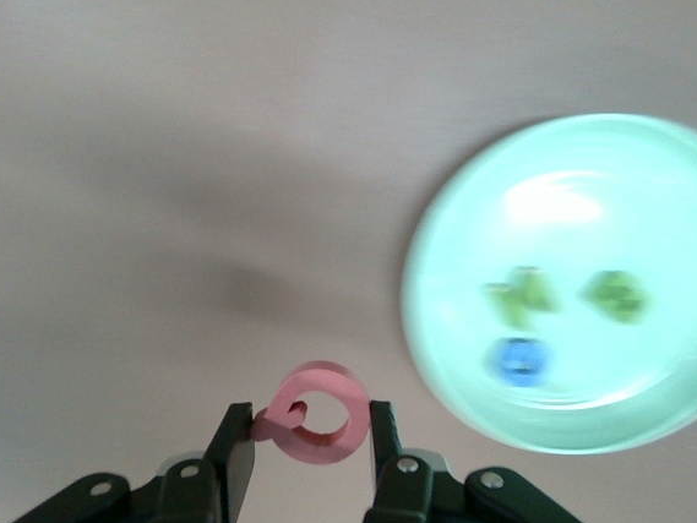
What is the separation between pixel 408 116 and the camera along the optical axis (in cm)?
27.0

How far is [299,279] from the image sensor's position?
29.2 centimetres

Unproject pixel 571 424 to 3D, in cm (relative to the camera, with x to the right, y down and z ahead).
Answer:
(13.7, 10.1, 29.4)

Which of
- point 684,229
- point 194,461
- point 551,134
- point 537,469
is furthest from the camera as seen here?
point 537,469

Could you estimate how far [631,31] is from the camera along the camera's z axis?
25.8 cm

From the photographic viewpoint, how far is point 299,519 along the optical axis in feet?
1.08

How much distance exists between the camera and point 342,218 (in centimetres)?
28.4

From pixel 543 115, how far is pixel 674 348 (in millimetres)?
162

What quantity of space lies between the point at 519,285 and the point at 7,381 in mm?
337

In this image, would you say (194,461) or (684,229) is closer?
(194,461)

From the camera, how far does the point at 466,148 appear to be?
0.897ft

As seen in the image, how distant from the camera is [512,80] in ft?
0.87

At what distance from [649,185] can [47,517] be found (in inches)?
12.04

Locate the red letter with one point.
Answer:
(311, 414)

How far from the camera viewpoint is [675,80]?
26.3 cm

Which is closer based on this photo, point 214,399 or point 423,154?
point 423,154

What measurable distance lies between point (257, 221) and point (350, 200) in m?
0.06

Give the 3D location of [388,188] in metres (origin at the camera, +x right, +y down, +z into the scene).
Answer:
(0.024, -0.043, 0.279)
